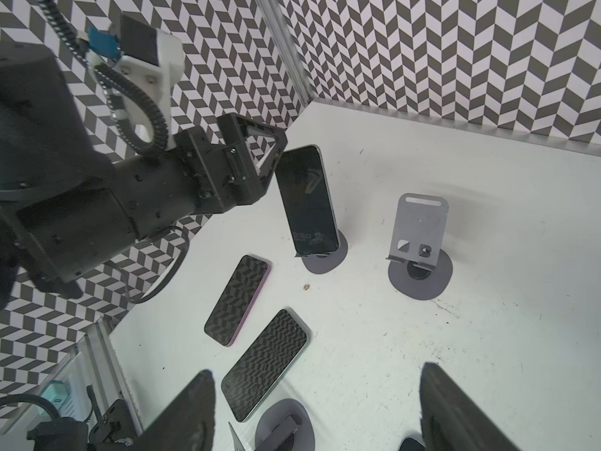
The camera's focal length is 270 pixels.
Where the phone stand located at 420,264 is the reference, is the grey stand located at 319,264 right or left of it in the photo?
left

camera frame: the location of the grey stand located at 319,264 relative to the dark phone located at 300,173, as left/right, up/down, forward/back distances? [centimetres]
2.9cm to the right, then 12.8cm down, then 8.6cm forward

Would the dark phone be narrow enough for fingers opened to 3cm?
no

